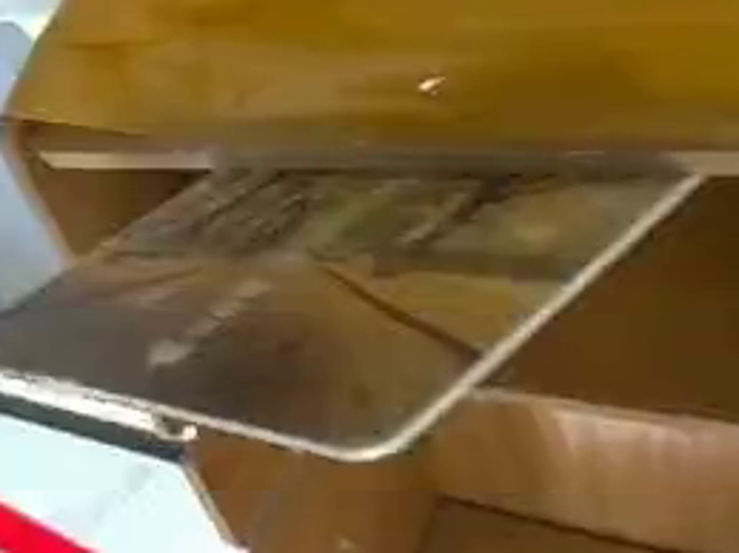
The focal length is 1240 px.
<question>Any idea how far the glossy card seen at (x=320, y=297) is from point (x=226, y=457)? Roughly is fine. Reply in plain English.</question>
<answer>Best guess: 10 cm.</answer>
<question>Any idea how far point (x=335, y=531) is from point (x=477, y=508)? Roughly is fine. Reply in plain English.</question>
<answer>Best guess: 3 cm.</answer>
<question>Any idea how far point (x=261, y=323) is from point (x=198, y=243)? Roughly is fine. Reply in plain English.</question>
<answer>Best guess: 2 cm.</answer>
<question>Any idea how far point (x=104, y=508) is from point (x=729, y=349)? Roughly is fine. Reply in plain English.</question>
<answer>Best guess: 333 cm.</answer>
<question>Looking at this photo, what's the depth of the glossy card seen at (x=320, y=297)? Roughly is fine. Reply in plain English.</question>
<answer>Around 11 cm.</answer>
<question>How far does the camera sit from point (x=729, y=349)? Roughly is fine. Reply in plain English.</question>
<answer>It's about 13 cm away.</answer>
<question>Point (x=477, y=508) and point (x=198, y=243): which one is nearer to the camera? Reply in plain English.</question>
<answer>Point (x=198, y=243) is the nearer one.</answer>
